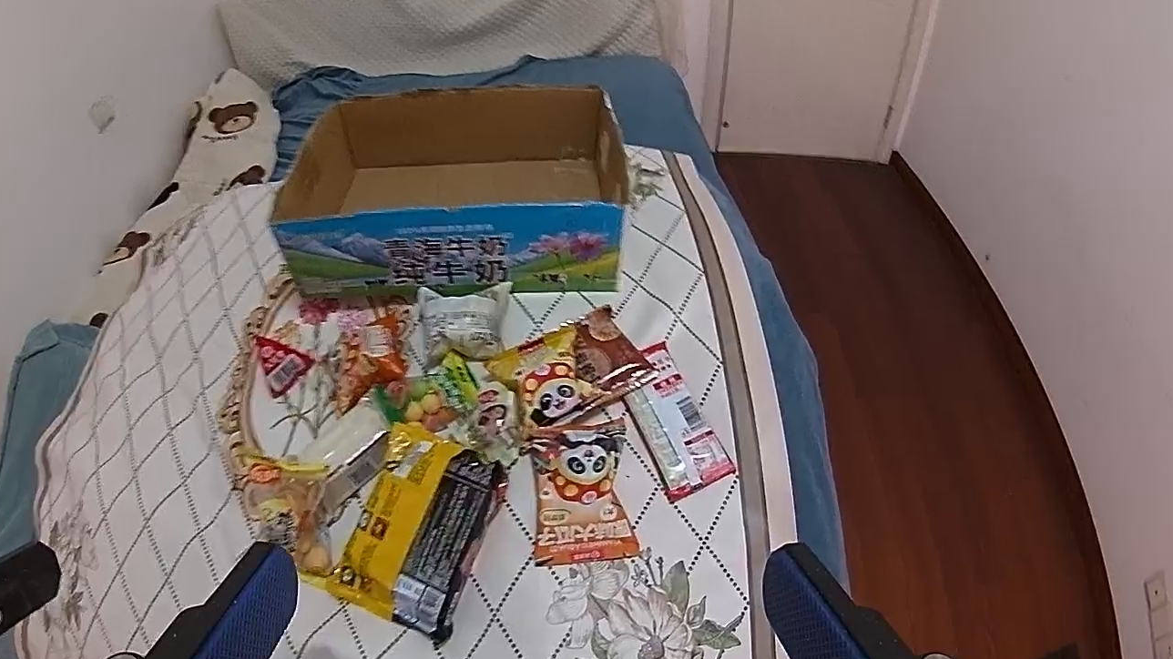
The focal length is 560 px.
Query: After a left-right flip of the image, is the small red triangle packet at [282, 365] to the left or right of the red-and-white strip?
Result: Right.
Query: With the least rotation, the arm should get the small red triangle packet at [282, 365] off the edge of the image. Should the camera yaw left or right?
Result: Right.
